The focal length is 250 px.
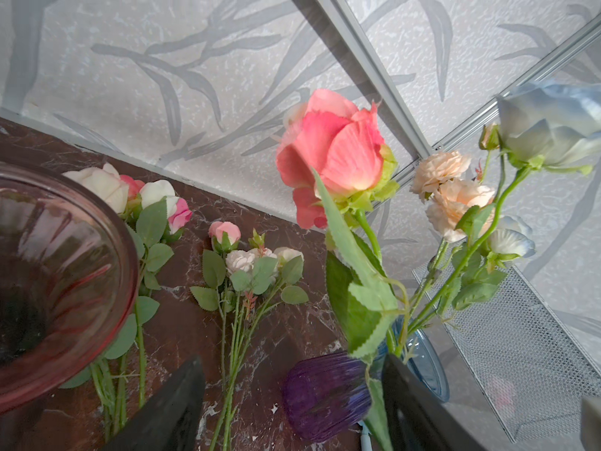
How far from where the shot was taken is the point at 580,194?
0.57m

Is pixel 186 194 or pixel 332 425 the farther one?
pixel 186 194

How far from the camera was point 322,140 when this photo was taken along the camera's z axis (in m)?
0.14

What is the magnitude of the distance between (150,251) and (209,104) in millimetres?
270

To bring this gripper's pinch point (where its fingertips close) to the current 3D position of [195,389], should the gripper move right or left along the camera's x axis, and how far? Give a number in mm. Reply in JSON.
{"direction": "left", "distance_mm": 32}

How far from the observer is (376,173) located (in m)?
0.14

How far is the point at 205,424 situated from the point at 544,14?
924 millimetres

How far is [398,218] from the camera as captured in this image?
2.677 feet

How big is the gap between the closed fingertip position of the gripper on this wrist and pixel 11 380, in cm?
9.6

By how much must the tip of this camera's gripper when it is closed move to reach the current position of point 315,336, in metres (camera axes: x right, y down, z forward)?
(0.035, 0.172, 0.449)

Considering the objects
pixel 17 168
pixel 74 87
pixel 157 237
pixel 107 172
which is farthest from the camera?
pixel 74 87

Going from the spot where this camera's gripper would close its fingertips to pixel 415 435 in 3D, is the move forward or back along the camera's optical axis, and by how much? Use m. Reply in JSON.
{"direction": "back", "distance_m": 0.023}

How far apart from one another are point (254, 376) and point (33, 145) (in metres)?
0.43

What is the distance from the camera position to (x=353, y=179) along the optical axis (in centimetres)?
14.1

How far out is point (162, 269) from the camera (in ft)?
1.21

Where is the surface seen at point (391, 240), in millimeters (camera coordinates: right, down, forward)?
(290, 45, 818)

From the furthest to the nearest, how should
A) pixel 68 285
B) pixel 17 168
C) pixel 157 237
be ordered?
1. pixel 157 237
2. pixel 68 285
3. pixel 17 168

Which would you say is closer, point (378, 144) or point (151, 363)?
point (378, 144)

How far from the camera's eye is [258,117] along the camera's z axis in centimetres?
50.2

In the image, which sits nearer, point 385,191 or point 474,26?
point 385,191

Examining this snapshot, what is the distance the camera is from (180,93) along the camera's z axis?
16.35 inches

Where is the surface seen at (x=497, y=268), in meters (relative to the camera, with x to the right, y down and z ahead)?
(0.288, 0.058, 0.380)

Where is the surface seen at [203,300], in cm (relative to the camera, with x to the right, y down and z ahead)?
(-14.9, 10.7, 38.3)

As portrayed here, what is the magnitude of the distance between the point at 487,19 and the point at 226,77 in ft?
1.71

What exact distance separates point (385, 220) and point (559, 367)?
487 millimetres

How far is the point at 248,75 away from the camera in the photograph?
43.4 centimetres

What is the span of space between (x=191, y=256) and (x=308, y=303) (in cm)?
29.1
